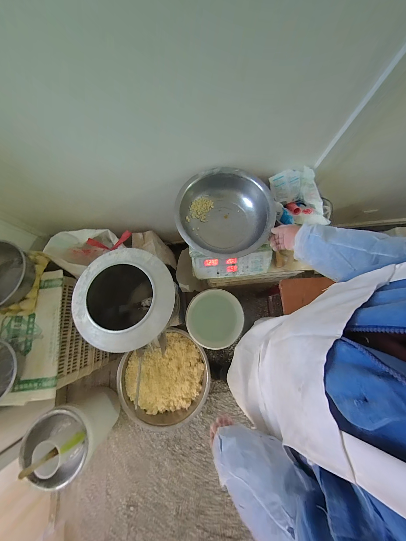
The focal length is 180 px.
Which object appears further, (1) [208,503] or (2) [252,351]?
(1) [208,503]

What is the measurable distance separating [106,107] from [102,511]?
6.589 ft

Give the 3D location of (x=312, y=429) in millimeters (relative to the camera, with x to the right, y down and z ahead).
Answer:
(107, 156, 176)

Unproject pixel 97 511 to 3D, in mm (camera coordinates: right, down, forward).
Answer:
(-621, 1421, 1058)

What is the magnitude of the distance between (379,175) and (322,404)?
1.128 m

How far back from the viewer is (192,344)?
47.57 inches

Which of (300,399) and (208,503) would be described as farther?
(208,503)

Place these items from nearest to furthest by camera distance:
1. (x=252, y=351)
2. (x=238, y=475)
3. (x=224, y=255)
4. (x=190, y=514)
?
1. (x=238, y=475)
2. (x=224, y=255)
3. (x=252, y=351)
4. (x=190, y=514)

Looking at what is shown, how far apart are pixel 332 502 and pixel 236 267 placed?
619 mm

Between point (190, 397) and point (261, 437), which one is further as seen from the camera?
point (190, 397)

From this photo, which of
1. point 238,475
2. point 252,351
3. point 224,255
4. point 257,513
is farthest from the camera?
point 252,351

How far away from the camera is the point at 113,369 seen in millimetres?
1181

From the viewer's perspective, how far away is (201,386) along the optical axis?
1.139m

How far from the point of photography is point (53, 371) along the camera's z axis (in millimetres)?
715

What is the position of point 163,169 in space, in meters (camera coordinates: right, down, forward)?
(-0.162, -0.411, 0.728)

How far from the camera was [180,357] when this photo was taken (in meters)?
1.173

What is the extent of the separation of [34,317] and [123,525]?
1335mm

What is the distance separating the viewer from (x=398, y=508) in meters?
0.113

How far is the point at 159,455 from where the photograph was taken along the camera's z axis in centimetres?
112.3

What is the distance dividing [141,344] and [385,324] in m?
0.592

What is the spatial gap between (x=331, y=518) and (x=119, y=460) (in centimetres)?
151.7

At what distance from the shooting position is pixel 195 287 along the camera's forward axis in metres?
1.279

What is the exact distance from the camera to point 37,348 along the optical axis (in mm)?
730
